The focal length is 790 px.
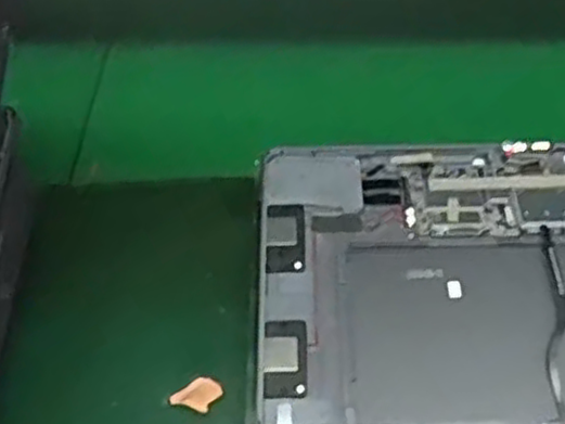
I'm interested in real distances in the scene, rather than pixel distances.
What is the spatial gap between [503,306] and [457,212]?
2.22 inches

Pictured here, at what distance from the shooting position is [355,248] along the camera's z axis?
14.84 inches

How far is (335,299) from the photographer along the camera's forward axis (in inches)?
14.06

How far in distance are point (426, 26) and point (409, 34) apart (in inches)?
0.73

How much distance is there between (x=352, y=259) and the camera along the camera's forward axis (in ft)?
1.223

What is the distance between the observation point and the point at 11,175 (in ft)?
1.217

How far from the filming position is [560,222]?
0.382 metres

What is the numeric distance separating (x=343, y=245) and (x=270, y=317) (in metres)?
0.053

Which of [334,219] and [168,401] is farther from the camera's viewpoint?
[334,219]

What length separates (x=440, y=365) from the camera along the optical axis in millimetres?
338

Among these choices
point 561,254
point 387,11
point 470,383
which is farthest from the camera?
point 387,11

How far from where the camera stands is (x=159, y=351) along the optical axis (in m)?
0.367

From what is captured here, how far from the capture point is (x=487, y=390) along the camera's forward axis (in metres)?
0.329

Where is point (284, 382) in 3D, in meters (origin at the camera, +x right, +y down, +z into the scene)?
(0.001, 0.072, 0.331)

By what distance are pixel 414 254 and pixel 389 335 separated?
0.151 ft

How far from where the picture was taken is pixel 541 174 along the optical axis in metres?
0.401

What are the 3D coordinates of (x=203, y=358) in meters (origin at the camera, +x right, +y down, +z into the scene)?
(-0.036, 0.067, 0.362)

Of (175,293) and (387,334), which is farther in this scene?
(175,293)

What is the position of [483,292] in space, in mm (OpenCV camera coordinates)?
(93, 37, 360)

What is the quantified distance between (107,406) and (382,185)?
169 millimetres

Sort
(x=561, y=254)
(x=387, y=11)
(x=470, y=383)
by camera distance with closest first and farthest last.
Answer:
(x=470, y=383)
(x=561, y=254)
(x=387, y=11)

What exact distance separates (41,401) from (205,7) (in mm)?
451

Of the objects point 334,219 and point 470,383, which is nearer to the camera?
point 470,383
